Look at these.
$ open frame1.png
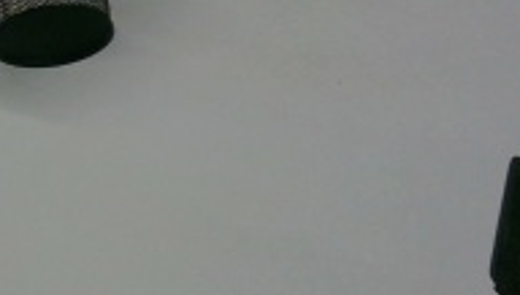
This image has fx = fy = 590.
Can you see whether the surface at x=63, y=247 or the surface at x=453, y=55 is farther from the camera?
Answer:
the surface at x=453, y=55
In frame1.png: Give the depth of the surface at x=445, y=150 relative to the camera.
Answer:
approx. 29.8 centimeters
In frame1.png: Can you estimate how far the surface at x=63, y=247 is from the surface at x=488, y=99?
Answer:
approx. 23.6 centimeters
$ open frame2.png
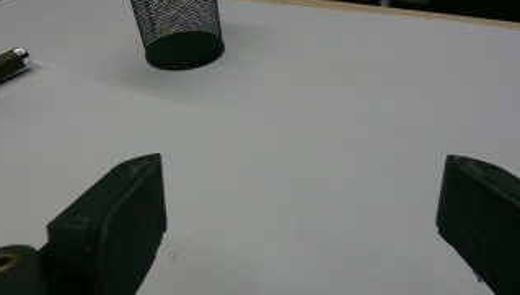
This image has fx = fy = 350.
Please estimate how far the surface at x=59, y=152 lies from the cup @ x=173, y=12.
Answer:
approx. 15.2 centimeters
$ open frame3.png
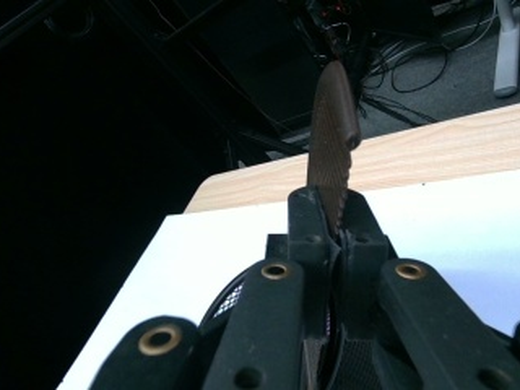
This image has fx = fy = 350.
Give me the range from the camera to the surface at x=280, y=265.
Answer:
approx. 7.5 centimeters
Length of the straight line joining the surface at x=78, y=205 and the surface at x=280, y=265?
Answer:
approx. 122.3 centimeters
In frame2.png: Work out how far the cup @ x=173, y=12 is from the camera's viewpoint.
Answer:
approx. 31.6 centimeters
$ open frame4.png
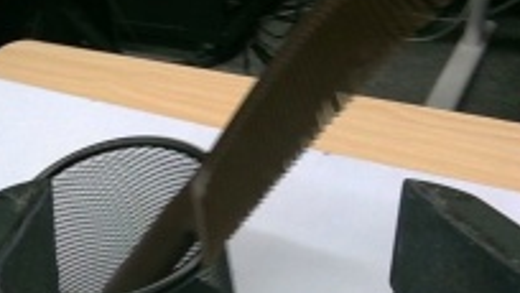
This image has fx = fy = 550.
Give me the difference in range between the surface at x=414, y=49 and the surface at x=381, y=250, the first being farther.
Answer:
approx. 140.1 centimeters
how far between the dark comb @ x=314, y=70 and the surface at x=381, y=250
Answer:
approx. 17.2 centimeters
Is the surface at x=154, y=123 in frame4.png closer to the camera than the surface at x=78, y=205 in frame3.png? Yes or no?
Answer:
yes
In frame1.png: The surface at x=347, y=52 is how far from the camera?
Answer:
approx. 37.2 centimeters
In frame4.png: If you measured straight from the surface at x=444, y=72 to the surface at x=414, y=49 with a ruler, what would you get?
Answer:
approx. 19.5 centimeters
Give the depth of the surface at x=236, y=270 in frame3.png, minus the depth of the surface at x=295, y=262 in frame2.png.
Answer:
18.5 centimeters
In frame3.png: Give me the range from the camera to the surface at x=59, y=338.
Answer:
approx. 108.0 centimeters
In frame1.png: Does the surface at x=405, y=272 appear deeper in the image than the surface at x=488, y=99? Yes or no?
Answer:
no
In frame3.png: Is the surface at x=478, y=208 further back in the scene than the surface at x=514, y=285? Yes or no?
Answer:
yes
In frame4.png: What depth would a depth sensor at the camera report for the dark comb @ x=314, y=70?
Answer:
approx. 15.9 centimeters
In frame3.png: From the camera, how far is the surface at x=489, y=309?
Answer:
approx. 19.2 centimeters
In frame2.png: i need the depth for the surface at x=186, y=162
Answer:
approx. 24.8 centimeters
